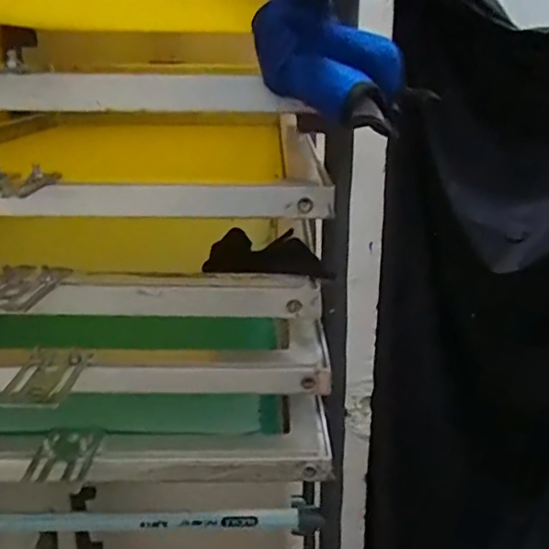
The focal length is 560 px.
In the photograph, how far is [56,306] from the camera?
0.449 m

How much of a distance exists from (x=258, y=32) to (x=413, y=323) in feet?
2.788

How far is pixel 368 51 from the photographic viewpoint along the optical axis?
0.420m

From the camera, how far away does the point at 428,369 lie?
122.0 cm

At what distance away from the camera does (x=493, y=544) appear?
1.390 meters

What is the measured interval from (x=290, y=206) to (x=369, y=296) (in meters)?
0.808

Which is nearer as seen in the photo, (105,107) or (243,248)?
(105,107)

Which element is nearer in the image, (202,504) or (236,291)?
(236,291)

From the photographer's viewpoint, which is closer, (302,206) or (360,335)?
(302,206)

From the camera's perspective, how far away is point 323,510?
27.08 inches

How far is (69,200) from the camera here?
419 millimetres

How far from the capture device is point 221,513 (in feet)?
2.232

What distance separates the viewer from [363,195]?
1.099 metres

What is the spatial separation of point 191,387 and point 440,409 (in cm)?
93.3

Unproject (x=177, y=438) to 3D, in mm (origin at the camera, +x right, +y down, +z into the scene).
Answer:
(-89, 149, 516)

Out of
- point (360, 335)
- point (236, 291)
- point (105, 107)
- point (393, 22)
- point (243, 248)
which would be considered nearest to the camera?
point (105, 107)

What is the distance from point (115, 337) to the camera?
1.930ft

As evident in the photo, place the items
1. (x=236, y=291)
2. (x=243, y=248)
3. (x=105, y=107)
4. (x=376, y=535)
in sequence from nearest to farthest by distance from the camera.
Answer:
(x=105, y=107)
(x=236, y=291)
(x=243, y=248)
(x=376, y=535)

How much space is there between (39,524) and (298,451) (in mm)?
376

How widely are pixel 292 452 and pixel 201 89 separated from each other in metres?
0.315

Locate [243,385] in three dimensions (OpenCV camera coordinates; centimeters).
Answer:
(-2.7, 9.6, 48.9)

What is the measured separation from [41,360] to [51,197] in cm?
15.0

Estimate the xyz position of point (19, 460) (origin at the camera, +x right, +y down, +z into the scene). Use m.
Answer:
(-0.221, 0.161, 0.494)
